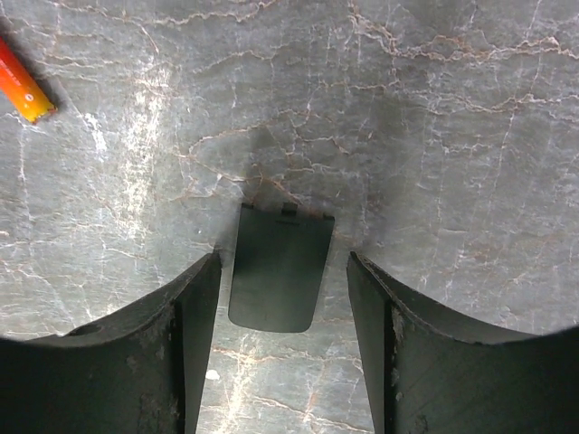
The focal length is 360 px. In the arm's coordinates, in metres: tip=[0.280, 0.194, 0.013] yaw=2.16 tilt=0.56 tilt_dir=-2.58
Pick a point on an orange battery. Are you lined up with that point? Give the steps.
Orange battery: pixel (19, 86)
Spot straight below the gripper: (282, 260)
Gap right in the picture ~ -0.088 m
Gap up in the picture ~ 0.070 m
Picture right, in the arm's axes = (cos(yaw), sin(yaw)) = (cos(2.16), sin(2.16)) = (-0.556, 0.831)
Picture up, in the arm's axes = (-sin(yaw), cos(yaw)) = (-0.831, -0.556)
Move = gap right * picture right + gap up * picture up = -0.088 * (-0.556, 0.831) + 0.070 * (-0.831, -0.556) = (-0.009, -0.112) m
New position = tip + move = (0.280, 0.194) + (-0.009, -0.112) = (0.271, 0.082) m
Distance to move = sqrt((-0.009)**2 + (-0.112)**2) = 0.112 m
Lined up (within 0.02 m)? 0.112 >= 0.02, so no
